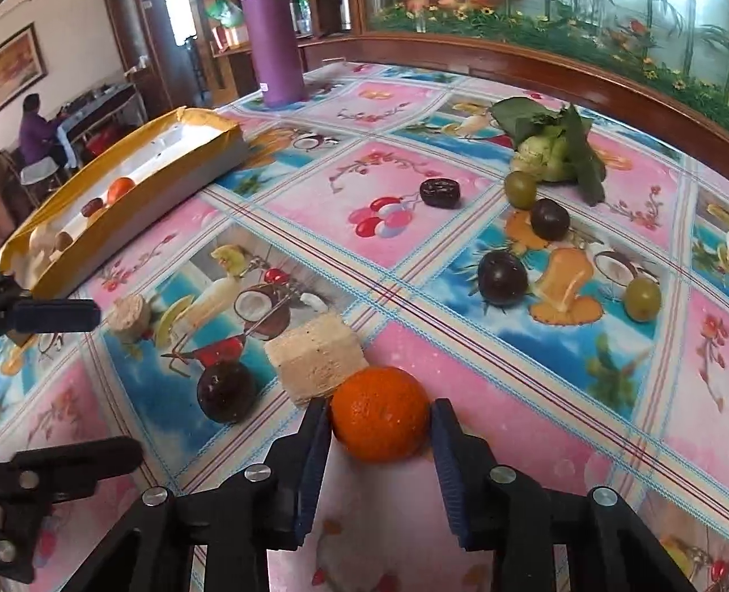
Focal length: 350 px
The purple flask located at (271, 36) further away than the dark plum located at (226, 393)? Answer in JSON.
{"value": true}

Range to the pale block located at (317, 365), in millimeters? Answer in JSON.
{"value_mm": 123}

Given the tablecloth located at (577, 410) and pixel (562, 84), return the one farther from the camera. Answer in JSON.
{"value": "pixel (562, 84)"}

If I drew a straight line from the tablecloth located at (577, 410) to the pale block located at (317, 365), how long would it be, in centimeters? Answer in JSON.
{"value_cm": 11.2}

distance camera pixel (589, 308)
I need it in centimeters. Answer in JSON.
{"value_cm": 16.0}

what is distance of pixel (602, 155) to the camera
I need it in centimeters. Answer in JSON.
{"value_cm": 25.3}

